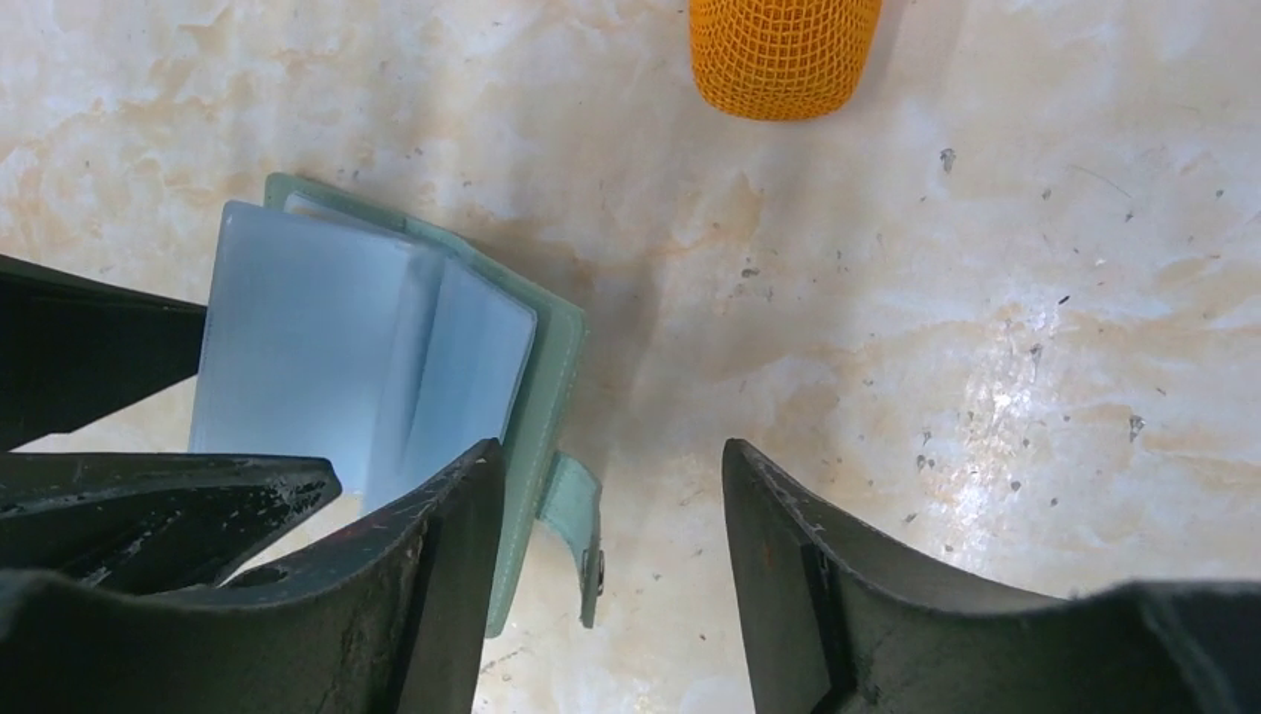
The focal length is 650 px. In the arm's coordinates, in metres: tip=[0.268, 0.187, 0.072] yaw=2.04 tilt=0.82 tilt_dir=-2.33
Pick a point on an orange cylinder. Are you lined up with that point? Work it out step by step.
Orange cylinder: at (781, 51)
Spot straight below the gripper: (679, 407)
Gap right in the image ~ 0.034 m
Gap up in the image ~ 0.088 m
Image right, in the arm's axes = (cos(yaw), sin(yaw)) = (cos(2.04), sin(2.04)) = (-0.452, 0.892)
Image up, in the arm's axes = (-sin(yaw), cos(yaw)) = (-0.892, -0.452)
Move = gap right * image right + gap up * image up = 0.034 * (-0.452, 0.892) + 0.088 * (-0.892, -0.452) = (-0.094, -0.009) m
New position = tip + move = (0.268, 0.187) + (-0.094, -0.009) = (0.174, 0.178) m
Length of the move = sqrt((-0.094)**2 + (-0.009)**2) = 0.094 m
Lined up (within 0.02 m)? 0.094 >= 0.02, so no
